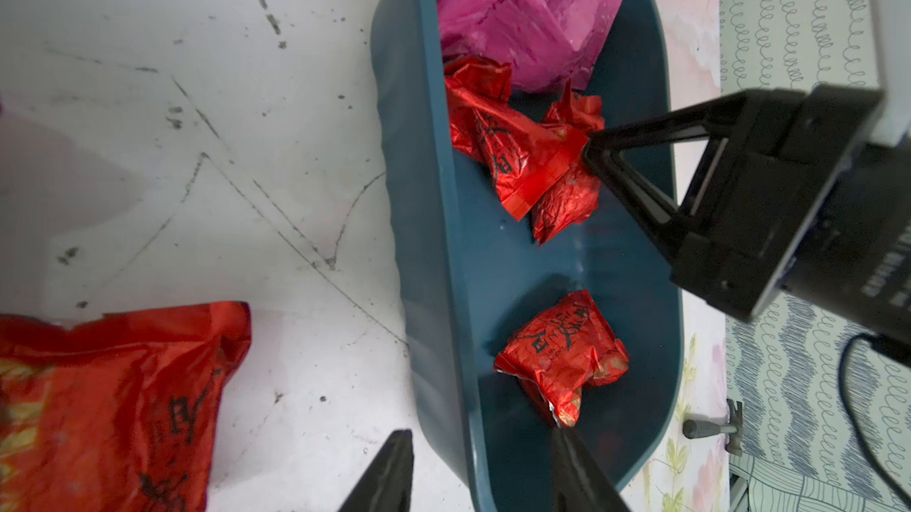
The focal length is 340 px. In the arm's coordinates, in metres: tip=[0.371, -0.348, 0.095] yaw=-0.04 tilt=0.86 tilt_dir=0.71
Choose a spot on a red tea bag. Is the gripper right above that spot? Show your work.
Red tea bag: at (565, 352)
Going straight down, the gripper lands at: (373, 385)
Error right in the image: about 0.098 m
Error up in the image: about 0.006 m
Image right, in the arm's axes = (cos(yaw), sin(yaw)) = (cos(-0.04), sin(-0.04)) = (0.999, -0.040)
Image up, in the arm's axes = (-sin(yaw), cos(yaw)) = (0.040, 0.999)
Move = error right * image right + error up * image up = 0.098 * (0.999, -0.040) + 0.006 * (0.040, 0.999) = (0.098, 0.002) m
Target = tip + move = (0.371, -0.348) + (0.098, 0.002) = (0.469, -0.346) m
Length of the move = sqrt(0.098^2 + 0.002^2) = 0.098 m
Lined up (within 0.02 m)? 0.098 >= 0.02, so no
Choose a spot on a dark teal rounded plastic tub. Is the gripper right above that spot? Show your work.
Dark teal rounded plastic tub: at (480, 280)
Going straight down, the gripper lands at: (373, 385)
Error right in the image: about 0.058 m
Error up in the image: about 0.044 m
Image right, in the arm's axes = (cos(yaw), sin(yaw)) = (cos(-0.04), sin(-0.04)) = (0.999, -0.040)
Image up, in the arm's axes = (-sin(yaw), cos(yaw)) = (0.040, 0.999)
Move = error right * image right + error up * image up = 0.058 * (0.999, -0.040) + 0.044 * (0.040, 0.999) = (0.060, 0.042) m
Target = tip + move = (0.371, -0.348) + (0.060, 0.042) = (0.431, -0.306) m
Length of the move = sqrt(0.060^2 + 0.042^2) = 0.073 m
Lined up (within 0.02 m)? 0.073 >= 0.02, so no
